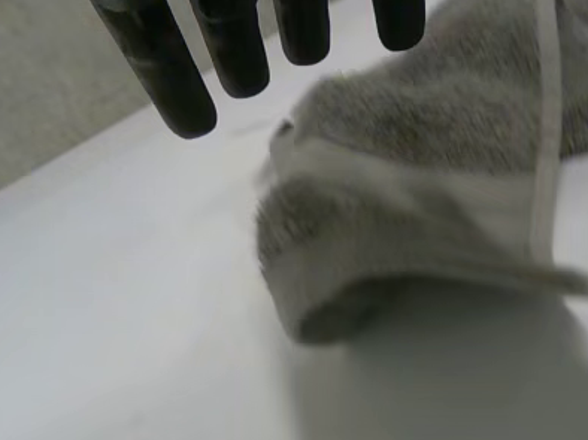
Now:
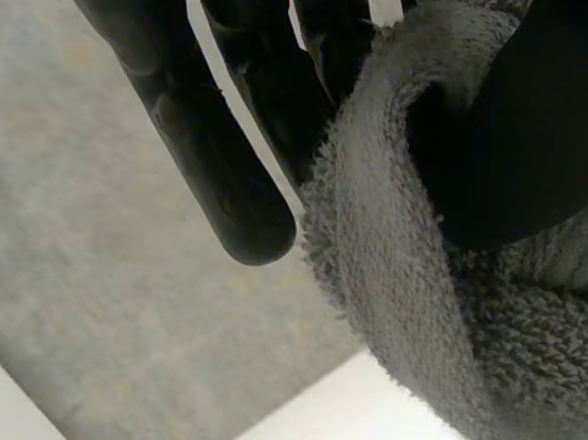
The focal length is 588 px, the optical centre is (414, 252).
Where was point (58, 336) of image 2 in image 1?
out of view
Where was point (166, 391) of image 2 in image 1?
out of view
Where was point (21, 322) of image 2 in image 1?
out of view
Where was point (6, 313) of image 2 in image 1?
out of view
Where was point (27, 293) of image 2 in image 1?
out of view
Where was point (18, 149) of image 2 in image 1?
out of view
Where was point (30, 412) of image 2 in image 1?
out of view
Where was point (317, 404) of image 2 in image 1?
[90, 153]
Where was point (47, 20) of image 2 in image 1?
out of view
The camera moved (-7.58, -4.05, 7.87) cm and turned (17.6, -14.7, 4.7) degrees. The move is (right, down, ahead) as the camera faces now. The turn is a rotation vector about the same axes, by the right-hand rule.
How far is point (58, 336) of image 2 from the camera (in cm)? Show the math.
In image 1: out of view, so can't triangulate
Depth by eye ≈ 64.2 cm
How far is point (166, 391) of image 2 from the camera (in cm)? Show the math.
In image 1: out of view, so can't triangulate
Depth by eye ≈ 67.1 cm
